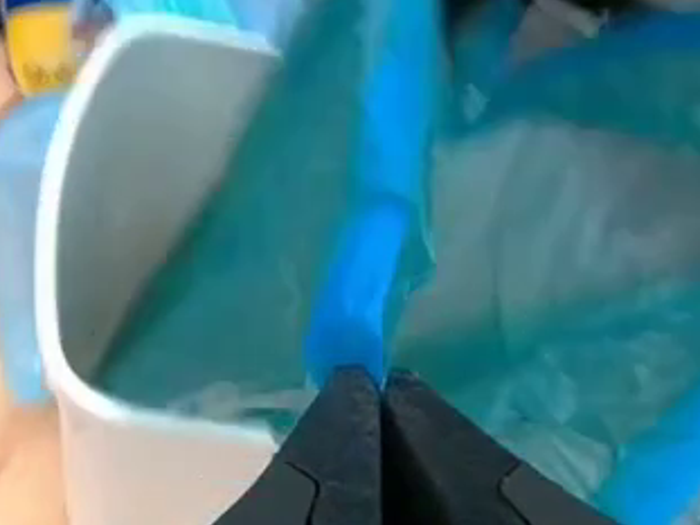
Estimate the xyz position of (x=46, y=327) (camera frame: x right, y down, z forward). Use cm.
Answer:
(-9.1, 2.0, 21.3)

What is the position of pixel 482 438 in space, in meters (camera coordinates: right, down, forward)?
(0.015, 0.019, 0.081)

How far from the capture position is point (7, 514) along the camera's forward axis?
0.435m

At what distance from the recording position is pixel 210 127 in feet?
1.093

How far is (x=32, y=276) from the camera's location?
1.394 feet

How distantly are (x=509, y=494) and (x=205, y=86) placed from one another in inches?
11.10

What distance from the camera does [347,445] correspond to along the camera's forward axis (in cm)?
7.8

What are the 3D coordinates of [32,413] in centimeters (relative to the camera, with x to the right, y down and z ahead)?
(-21.3, 10.1, 47.4)

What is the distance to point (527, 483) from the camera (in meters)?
0.070

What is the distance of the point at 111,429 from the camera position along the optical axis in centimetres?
20.8

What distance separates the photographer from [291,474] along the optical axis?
70 millimetres

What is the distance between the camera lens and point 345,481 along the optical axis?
7.0 centimetres

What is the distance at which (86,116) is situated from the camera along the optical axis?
269 millimetres
